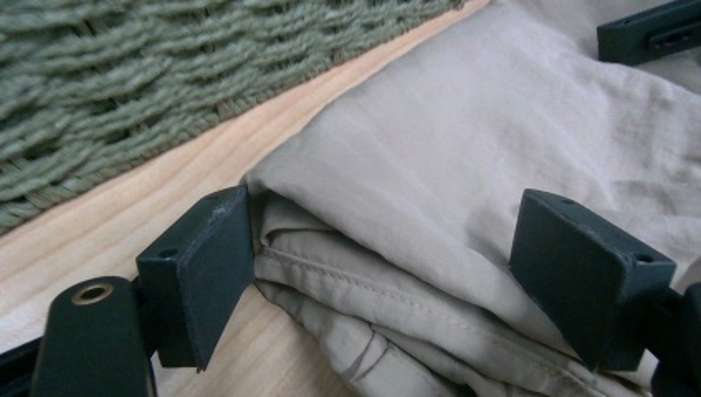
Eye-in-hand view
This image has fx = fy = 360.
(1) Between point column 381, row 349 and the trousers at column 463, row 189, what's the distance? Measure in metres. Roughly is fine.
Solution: 0.05m
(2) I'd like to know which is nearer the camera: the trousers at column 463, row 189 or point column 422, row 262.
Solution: point column 422, row 262
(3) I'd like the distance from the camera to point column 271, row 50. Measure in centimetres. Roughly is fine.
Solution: 12cm
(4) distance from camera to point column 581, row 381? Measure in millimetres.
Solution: 73mm
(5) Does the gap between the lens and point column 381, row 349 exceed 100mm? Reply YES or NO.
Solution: NO
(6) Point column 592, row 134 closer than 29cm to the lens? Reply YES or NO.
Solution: YES
